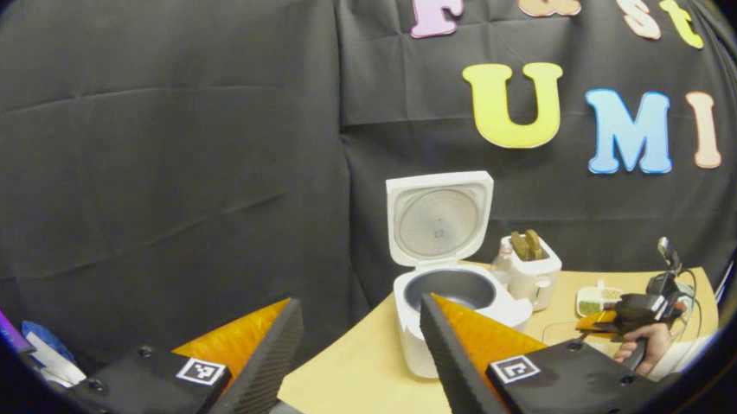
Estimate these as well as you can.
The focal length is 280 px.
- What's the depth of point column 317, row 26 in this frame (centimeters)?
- 90.5 cm.
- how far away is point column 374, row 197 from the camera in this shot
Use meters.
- Looks like 1.142 m.
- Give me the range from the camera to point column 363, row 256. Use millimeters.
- The depth is 1244 mm.
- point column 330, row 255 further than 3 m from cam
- nope
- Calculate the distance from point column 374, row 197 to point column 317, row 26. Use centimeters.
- About 87.4 cm apart.
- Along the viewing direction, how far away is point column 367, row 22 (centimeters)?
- Estimated at 95.0 cm.
